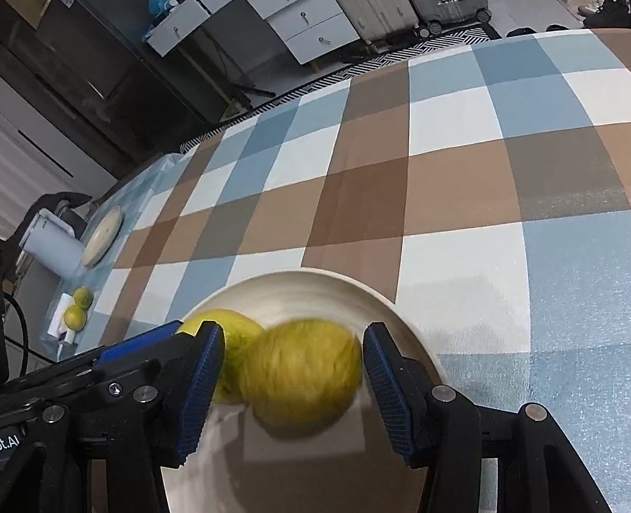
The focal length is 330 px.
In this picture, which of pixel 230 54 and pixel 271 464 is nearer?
pixel 271 464

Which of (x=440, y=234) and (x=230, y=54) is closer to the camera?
(x=440, y=234)

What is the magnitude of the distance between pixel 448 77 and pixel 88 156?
3.166 m

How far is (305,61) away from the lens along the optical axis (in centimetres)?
153.9

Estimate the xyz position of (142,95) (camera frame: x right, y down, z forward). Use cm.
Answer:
(-111.3, -105.3, 173.2)

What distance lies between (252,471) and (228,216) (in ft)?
0.727

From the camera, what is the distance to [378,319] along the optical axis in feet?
0.465

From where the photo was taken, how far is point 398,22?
1.228 m

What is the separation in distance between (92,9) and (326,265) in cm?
213.2

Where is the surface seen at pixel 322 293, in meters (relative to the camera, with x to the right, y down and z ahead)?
(0.004, 0.019, 0.164)

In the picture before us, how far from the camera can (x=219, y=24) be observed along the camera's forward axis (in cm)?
166.1

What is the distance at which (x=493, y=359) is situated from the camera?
12.1 centimetres

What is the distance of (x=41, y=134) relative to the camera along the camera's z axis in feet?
7.001

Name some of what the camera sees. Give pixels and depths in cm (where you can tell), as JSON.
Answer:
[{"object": "wrinkled yellow fruit", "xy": [299, 378]}, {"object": "white appliance", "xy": [56, 245], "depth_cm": 85.2}, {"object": "plate", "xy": [384, 304], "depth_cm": 13.3}]

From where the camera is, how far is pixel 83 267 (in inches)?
33.05

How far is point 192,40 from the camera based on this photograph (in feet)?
5.432

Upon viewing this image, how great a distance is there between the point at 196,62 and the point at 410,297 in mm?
2165
